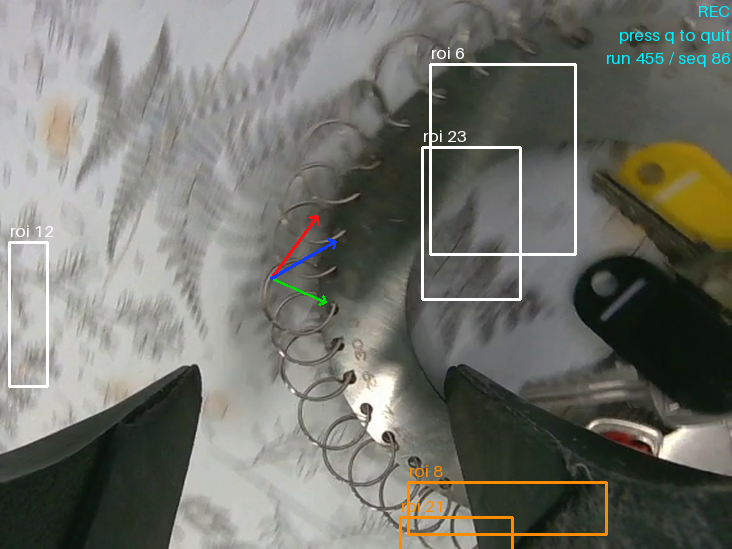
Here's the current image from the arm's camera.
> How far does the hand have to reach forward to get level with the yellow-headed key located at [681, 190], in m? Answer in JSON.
{"answer_m": 0.018}
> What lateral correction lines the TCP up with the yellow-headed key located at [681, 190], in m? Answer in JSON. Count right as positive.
{"right_m": 0.086}
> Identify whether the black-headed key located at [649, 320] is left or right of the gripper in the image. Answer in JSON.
{"answer": "right"}
